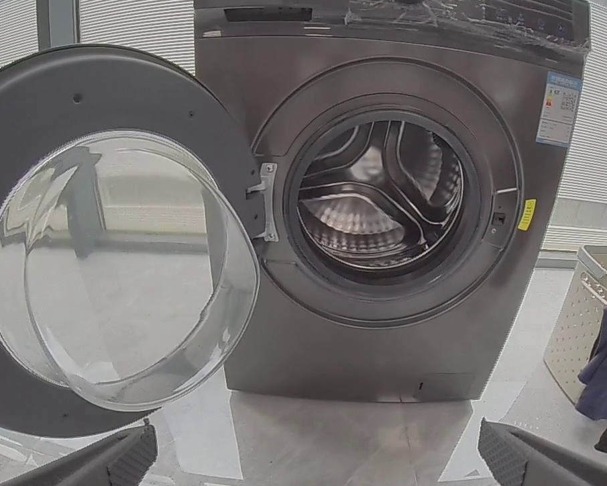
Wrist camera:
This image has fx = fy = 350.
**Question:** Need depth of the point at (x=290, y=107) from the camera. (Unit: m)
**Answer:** Around 0.482 m.

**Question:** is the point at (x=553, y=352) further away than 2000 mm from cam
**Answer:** Nope.

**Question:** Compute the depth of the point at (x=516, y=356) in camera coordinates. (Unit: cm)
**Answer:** Around 86.7 cm.

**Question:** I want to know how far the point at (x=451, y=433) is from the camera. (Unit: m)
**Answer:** Around 0.659 m.

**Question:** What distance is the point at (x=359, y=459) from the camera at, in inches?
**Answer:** Around 24.3 in.

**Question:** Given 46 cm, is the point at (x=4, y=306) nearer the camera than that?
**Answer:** Yep.

